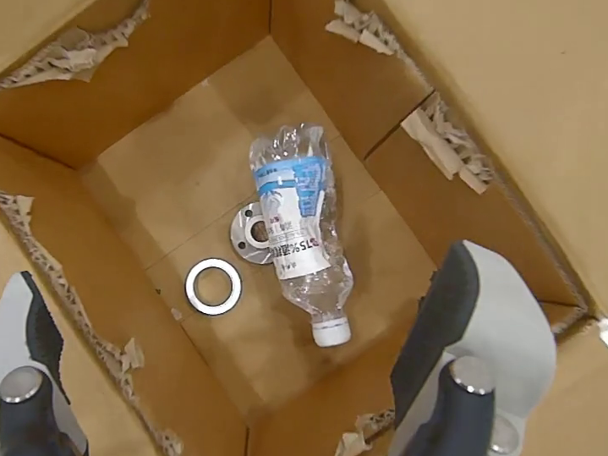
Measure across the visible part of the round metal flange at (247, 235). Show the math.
Actual span ≈ 5.3 cm
Opposite edges: (242, 207), (254, 264)
Span in the image = √((254 - 242)² + (264 - 207)²) = 58 px
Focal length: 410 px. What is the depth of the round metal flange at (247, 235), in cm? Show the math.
Distance from the camera = focal length · actual span / span in the image = 410 · 5.3 / 58 = 37.5 cm
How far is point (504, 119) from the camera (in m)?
0.207
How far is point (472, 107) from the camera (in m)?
0.210
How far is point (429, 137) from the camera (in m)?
0.229
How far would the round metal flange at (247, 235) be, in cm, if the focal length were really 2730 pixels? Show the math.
Distance from the camera = focal length · actual span / span in the image = 2730 · 5.3 / 58 = 249.5 cm
